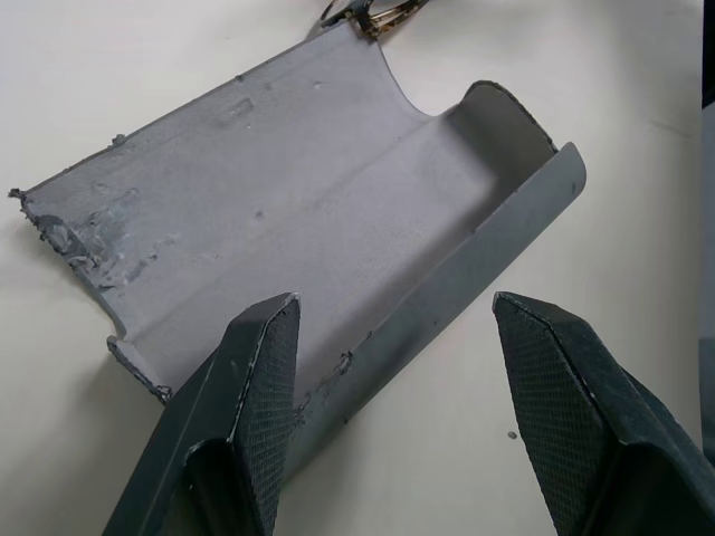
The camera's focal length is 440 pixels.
The surface at x=375, y=499 or the surface at x=695, y=111, which one's closer?

the surface at x=375, y=499

ok so the surface at x=353, y=505 and the surface at x=169, y=288, which one is further away from the camera in this shot

the surface at x=169, y=288

depth of the surface at x=21, y=267
Use inches. No need to be exact.

about 6 in

i need the depth for the surface at x=383, y=417
Use inches. No need to be exact.

about 5 in

Tell me how far into the scene the surface at x=359, y=45 sits, measured from the camera. Use inches. No need to be exact.

about 8 in

